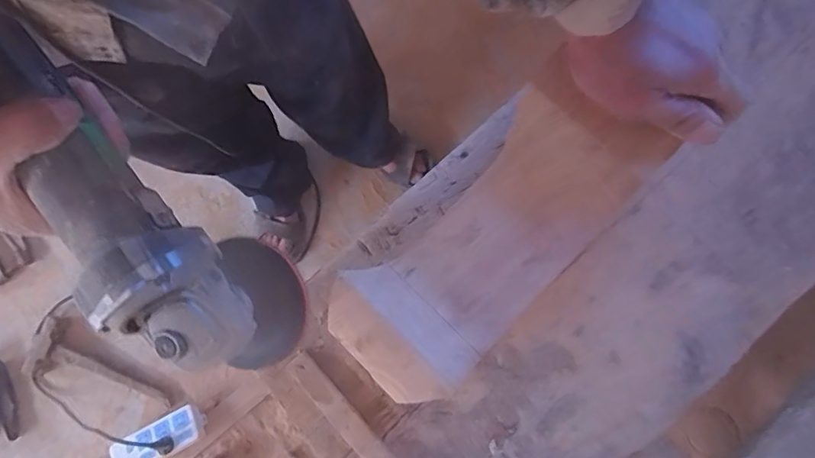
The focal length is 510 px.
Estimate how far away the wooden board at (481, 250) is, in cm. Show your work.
Edge pixels: (651, 127), (386, 394)
Real size ~ 27.1 cm
Size in pixels = sqrt((651 - 386)**2 + (394 - 127)**2) = 376 px
Depth = focal length * real size / size in pixels = 510 * 27.1 / 376 = 36.8 cm
